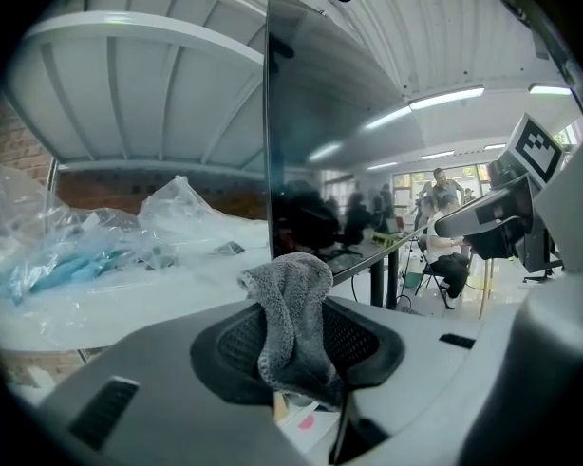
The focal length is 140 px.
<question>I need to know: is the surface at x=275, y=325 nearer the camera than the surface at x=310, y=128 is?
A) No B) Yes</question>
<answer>B)</answer>
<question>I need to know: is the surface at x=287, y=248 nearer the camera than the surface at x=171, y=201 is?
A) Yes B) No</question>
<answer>A)</answer>
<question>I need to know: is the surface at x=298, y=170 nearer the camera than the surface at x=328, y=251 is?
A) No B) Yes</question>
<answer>B)</answer>
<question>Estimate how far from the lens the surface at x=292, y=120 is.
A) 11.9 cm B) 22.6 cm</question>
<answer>A)</answer>
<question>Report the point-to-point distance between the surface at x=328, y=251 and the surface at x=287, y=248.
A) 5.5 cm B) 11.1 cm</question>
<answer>A)</answer>
